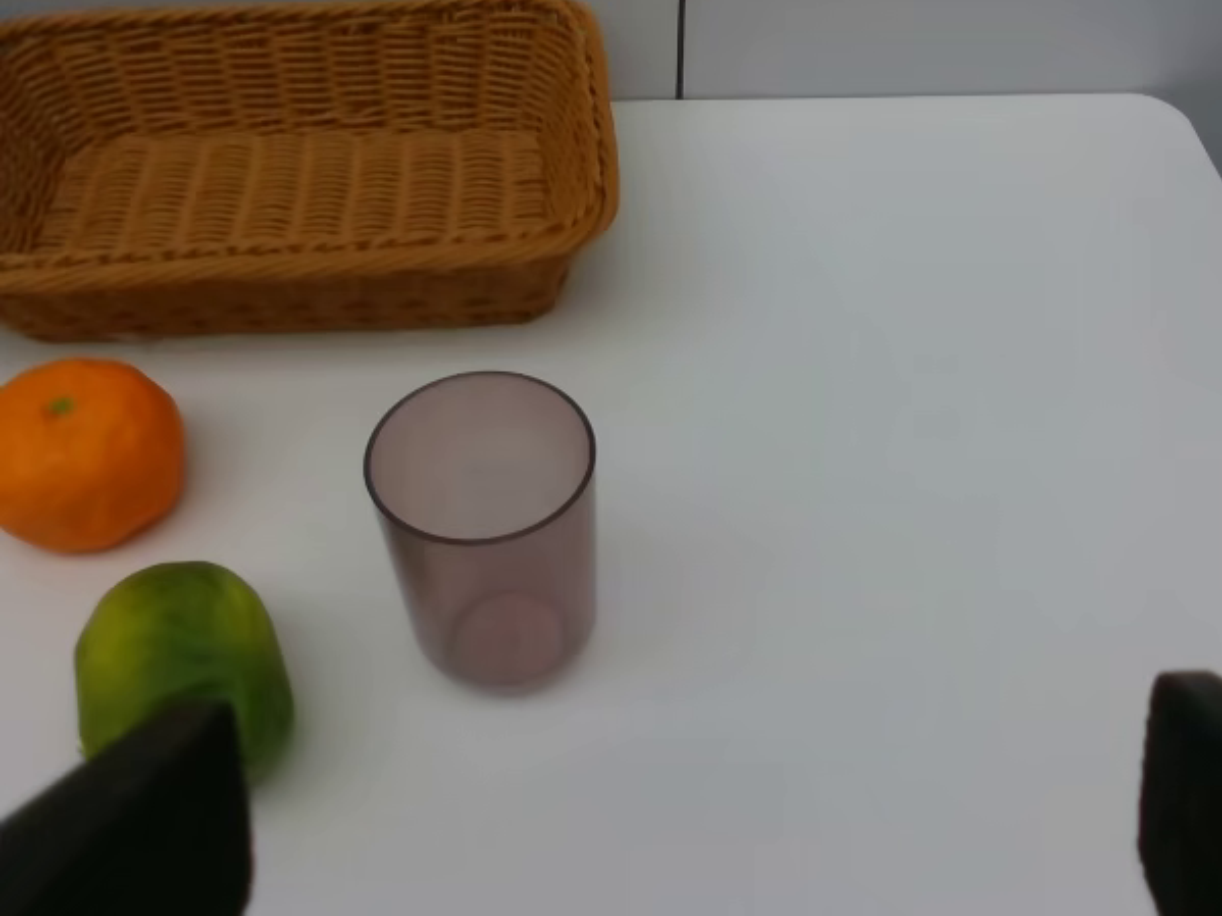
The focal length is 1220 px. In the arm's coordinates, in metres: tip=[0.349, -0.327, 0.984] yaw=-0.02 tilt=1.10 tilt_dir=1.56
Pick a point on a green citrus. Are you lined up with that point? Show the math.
Green citrus: pixel (184, 664)
Where the gripper would land, going straight down: below the image
Gap right in the image ~ -0.145 m
Gap up in the image ~ 0.133 m
Image right, in the arm's axes = (cos(yaw), sin(yaw)) = (cos(-0.02), sin(-0.02)) = (1.000, -0.020)
Image up, in the arm's axes = (-sin(yaw), cos(yaw)) = (0.020, 1.000)
Move = gap right * image right + gap up * image up = -0.145 * (1.000, -0.020) + 0.133 * (0.020, 1.000) = (-0.142, 0.136) m
Target = tip + move = (0.349, -0.327) + (-0.142, 0.136) = (0.207, -0.191) m
Distance to move = sqrt((-0.142)**2 + 0.136**2) = 0.197 m
Lined up (within 0.02 m)? 0.197 >= 0.02, so no
